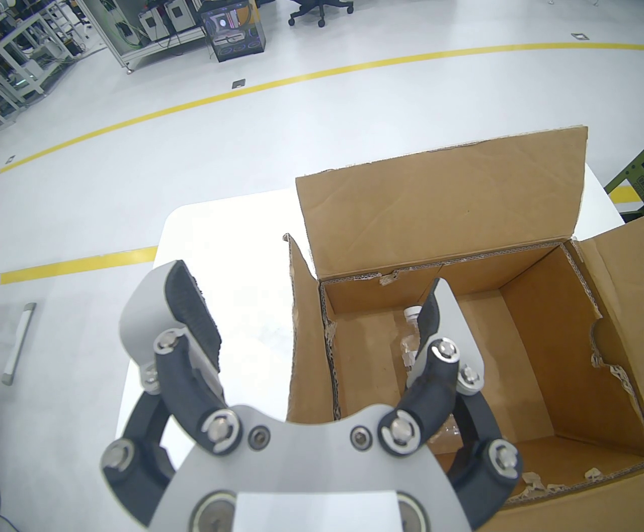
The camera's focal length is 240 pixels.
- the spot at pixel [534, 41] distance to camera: 5.6 ft.
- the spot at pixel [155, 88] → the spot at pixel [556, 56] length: 11.4 ft.
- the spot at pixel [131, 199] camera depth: 5.1 ft.
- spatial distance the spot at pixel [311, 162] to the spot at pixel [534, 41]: 7.3 ft.
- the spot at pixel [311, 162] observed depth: 4.8 ft.
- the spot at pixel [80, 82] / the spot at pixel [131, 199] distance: 8.9 ft.
